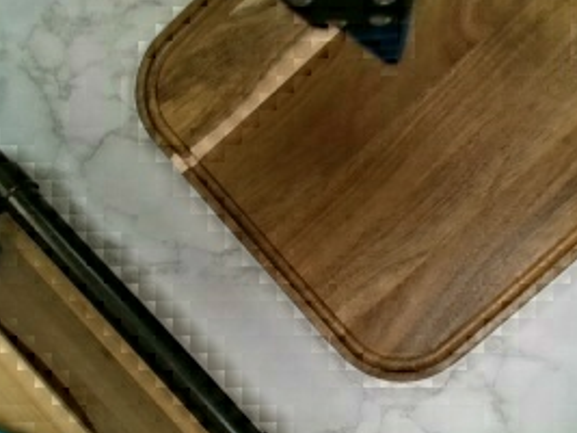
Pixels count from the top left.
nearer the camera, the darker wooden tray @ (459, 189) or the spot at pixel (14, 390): spot at pixel (14, 390)
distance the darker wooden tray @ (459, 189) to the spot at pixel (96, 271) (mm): 234
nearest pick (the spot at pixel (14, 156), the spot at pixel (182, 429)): spot at pixel (182, 429)
